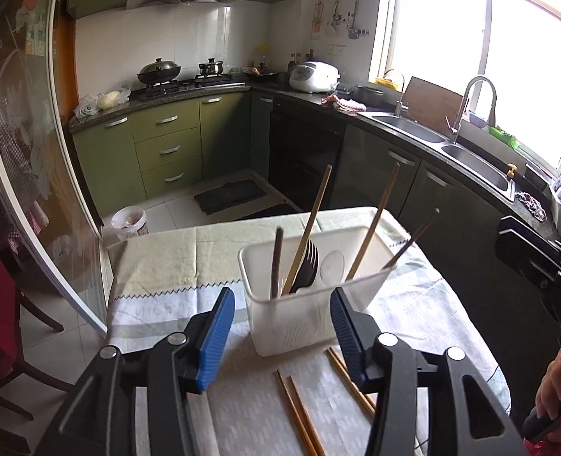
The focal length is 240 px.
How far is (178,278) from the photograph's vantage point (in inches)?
14.44

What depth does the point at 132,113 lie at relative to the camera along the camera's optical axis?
1.16m

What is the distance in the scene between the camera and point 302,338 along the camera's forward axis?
264 millimetres

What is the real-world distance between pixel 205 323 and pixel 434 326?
39.5 cm

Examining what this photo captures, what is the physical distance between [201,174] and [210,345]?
1846mm

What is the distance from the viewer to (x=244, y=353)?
0.29 metres

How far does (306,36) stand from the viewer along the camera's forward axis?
1512 mm

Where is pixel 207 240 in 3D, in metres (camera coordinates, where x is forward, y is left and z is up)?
(0.440, 0.138, -0.023)

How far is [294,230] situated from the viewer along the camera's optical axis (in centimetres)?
47.5

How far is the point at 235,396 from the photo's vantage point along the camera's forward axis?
0.781 feet

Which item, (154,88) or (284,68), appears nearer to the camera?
(154,88)

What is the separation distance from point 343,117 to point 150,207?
4.838 ft

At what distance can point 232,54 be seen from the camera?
1729mm

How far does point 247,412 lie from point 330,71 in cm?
170.7

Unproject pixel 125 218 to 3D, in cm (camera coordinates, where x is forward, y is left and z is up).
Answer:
(132.8, 101.1, 6.6)

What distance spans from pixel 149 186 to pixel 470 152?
2.04 meters

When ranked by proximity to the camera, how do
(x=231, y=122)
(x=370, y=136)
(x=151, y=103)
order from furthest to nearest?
(x=231, y=122) → (x=151, y=103) → (x=370, y=136)

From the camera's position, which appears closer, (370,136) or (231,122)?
(370,136)

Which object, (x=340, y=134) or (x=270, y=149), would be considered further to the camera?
(x=270, y=149)

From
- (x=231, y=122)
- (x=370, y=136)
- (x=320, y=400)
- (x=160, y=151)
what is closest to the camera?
(x=320, y=400)

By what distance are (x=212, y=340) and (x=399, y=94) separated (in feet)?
5.38

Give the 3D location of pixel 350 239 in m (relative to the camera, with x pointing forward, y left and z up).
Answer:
(0.252, -0.076, -0.013)

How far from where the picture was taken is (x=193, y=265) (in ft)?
1.28
